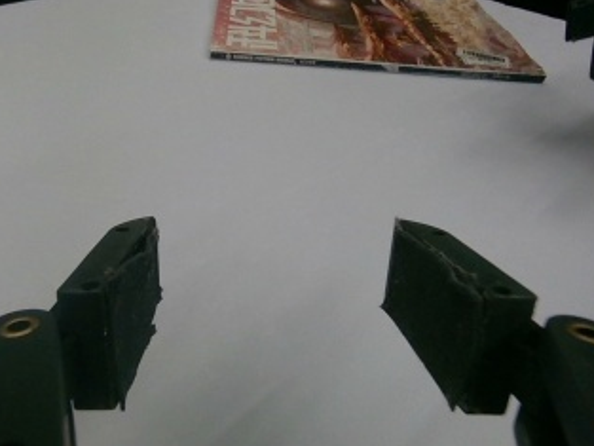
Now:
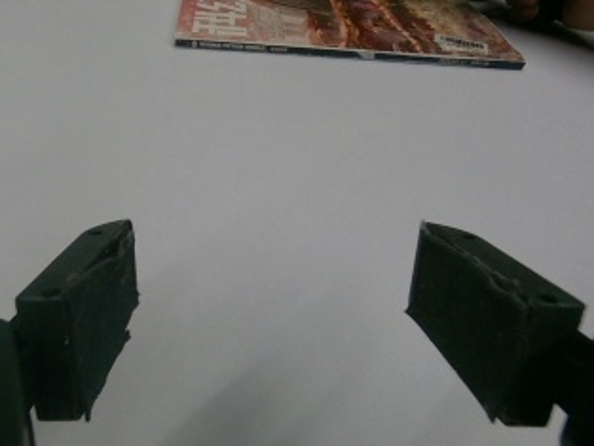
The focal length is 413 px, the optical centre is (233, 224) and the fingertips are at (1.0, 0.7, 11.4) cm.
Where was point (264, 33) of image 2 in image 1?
[294, 46]
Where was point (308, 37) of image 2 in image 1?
[335, 50]
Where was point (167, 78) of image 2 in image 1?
[204, 89]
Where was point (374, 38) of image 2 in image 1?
[398, 52]
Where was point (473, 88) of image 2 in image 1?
[493, 100]
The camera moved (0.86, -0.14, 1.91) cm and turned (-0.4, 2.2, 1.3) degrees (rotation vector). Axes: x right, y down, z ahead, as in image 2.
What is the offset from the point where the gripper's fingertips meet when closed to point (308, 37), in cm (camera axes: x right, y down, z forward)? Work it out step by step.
In image 1: (335, 50)
Lens distortion: small
With the camera's turn undone = (335, 50) rotated by (0.4, -2.2, -1.3) degrees = (315, 46)
Disparity in y = 46 − 37 = 9 px, too small to triangulate
Estimated depth ≈ 30.8 cm
Right of the camera ≈ 5.6 cm
Down from the camera ≈ -14.1 cm
Offset = (right, down, depth) − fingertips = (5.6, -14.1, 30.8) − (1.0, 0.7, 11.4) = (4.6, -14.8, 19.4) cm
If I closed now, would that point be between the fingertips? no
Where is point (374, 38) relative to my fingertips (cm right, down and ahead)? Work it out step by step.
In image 1: (398, 52)
Lens distortion: small, but the parallax is too slight for a reliable depth
Estimated depth ≈ 31.4 cm
Right of the camera = (x − centre x) × depth / focal length = (374 − 233) × 31.4 / 413 = 10.7 cm
Down from the camera = (y − centre y) × depth / focal length = (38 − 224) × 31.4 / 413 = -14.1 cm
Offset = (right, down, depth) − fingertips = (10.7, -14.1, 31.4) − (1.0, 0.7, 11.4) = (9.7, -14.8, 20.0) cm
If I closed now, would that point be between the fingertips? no
